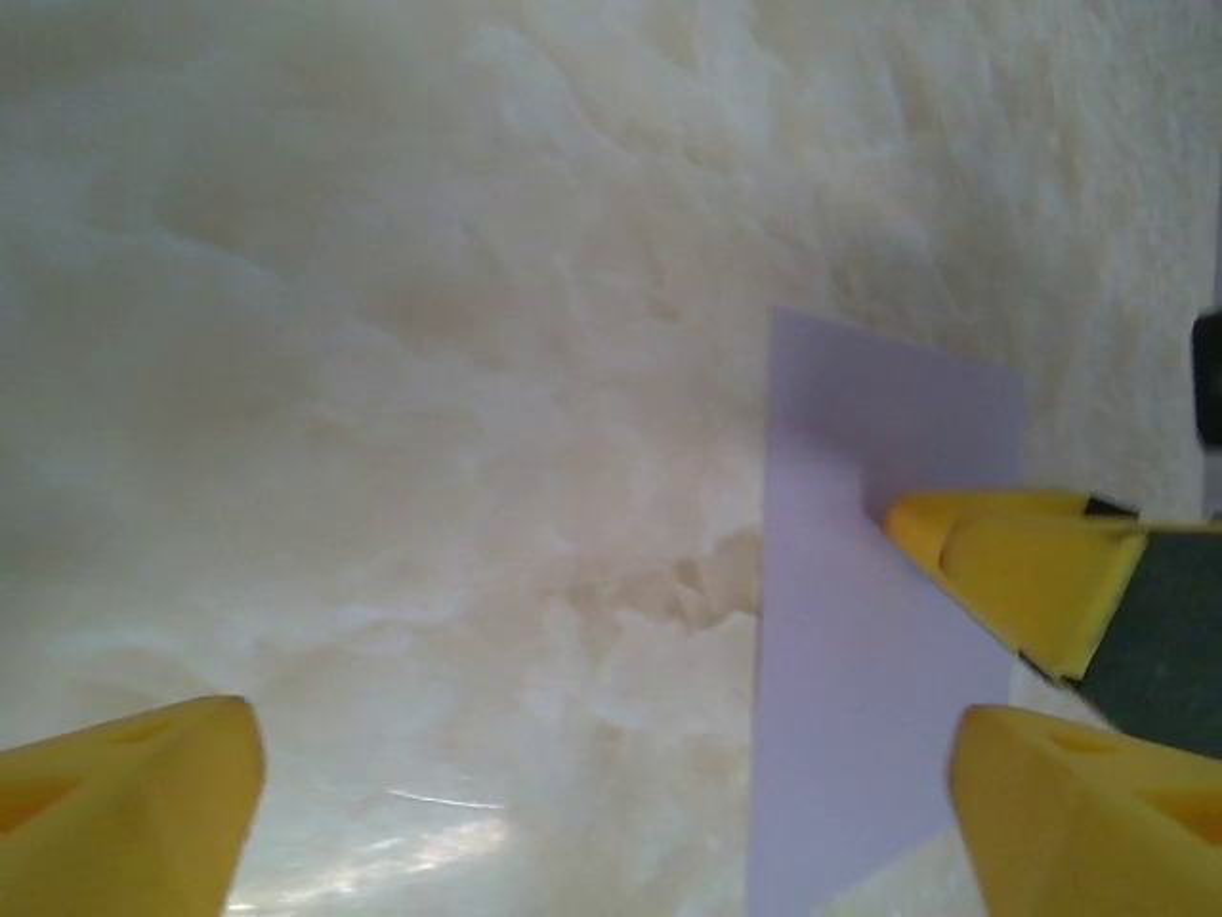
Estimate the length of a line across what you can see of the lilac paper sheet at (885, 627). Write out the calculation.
Physical span: about 19.5 cm
Opposite edges: (874, 871), (898, 345)
Span in the image = sqrt((898 - 874)^2 + (871 - 345)^2) = 527 px
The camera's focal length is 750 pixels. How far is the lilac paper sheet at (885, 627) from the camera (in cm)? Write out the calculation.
Distance = focal length * physical span / span in the image = 750 * 19.5 / 527 = 27.8 cm
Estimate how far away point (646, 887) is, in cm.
19.9
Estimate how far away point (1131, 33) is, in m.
0.443
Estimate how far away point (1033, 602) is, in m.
0.161
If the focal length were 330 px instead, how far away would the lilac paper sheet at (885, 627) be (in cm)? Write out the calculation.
Distance = focal length * physical span / span in the image = 330 * 19.5 / 527 = 12.2 cm
